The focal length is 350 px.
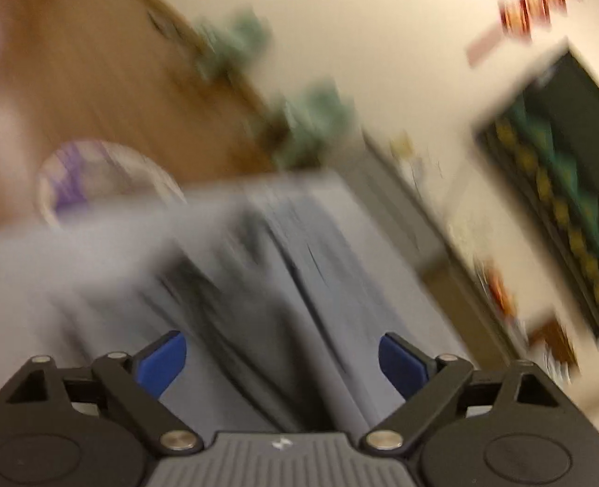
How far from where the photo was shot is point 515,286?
167.9 centimetres

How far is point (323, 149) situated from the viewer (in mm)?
1945

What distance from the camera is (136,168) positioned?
567 millimetres

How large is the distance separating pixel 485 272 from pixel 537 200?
0.48m

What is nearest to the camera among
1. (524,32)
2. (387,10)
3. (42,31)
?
(42,31)

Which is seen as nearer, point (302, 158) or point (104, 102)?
point (104, 102)

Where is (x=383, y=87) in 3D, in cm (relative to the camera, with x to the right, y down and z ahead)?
(49.1, -89.8, 181.6)

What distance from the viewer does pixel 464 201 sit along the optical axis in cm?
174.4

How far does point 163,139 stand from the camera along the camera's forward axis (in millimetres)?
1226

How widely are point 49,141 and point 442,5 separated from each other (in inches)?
80.70

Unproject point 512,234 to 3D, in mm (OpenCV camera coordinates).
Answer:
(1171, -60, 1646)

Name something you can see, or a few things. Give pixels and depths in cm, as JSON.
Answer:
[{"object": "round basket", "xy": [94, 179], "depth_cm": 52.0}]

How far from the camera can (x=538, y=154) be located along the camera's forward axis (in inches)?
55.78

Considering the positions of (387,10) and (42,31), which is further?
(387,10)

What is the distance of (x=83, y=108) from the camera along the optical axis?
39.36 inches

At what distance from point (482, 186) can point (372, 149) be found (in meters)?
0.67

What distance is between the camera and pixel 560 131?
1332 millimetres

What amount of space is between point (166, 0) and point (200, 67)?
3.869ft
